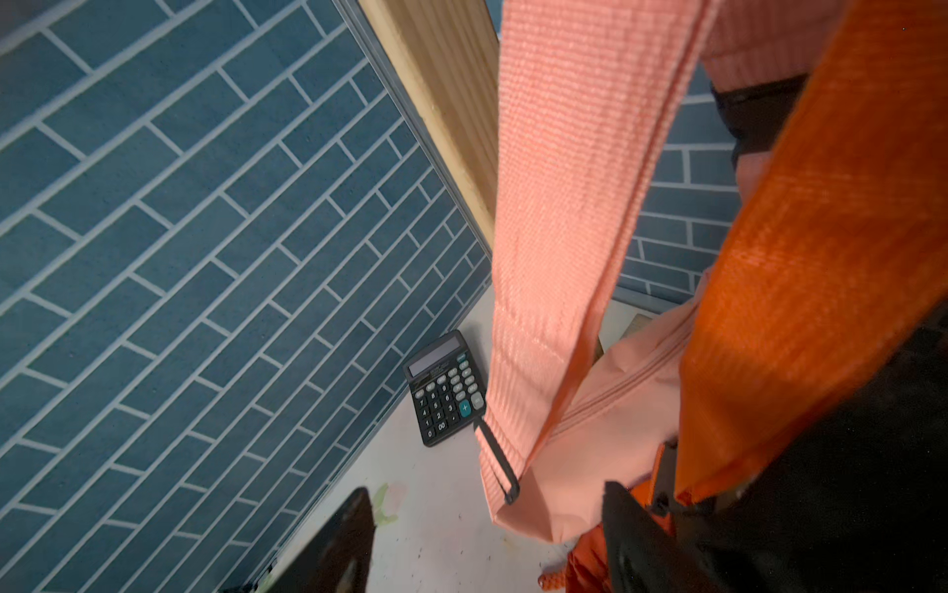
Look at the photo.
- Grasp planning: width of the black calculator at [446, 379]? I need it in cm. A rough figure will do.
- Best guess: 12 cm.
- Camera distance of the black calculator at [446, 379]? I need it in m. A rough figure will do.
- Around 0.53 m.
